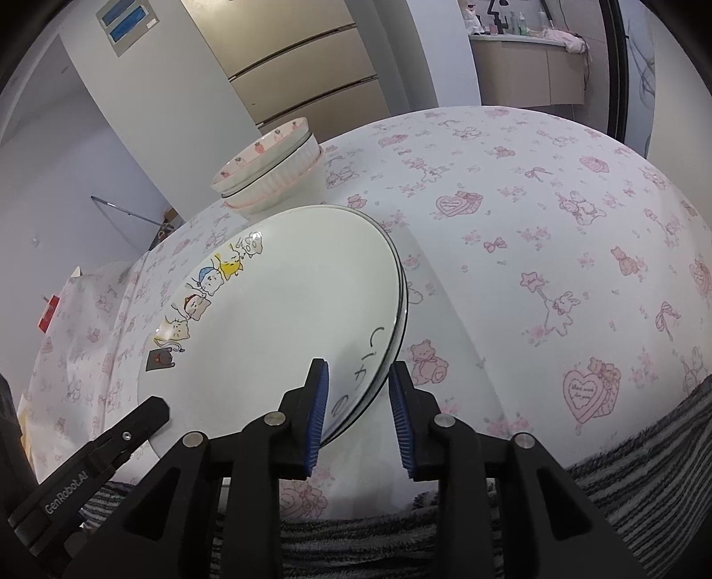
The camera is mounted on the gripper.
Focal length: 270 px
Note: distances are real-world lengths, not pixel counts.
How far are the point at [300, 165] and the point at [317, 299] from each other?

Around 13.0 cm, point to point.

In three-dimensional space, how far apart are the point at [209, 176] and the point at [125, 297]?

Best guess: 143.6 cm.

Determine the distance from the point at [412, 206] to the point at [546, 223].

12.7 cm or so.

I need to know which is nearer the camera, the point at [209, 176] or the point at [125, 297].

The closer one is the point at [125, 297].

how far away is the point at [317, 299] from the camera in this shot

Estimated at 19.5 cm.

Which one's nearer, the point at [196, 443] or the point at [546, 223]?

The point at [196, 443].

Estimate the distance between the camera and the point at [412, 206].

Somewhere near 24.7 cm.

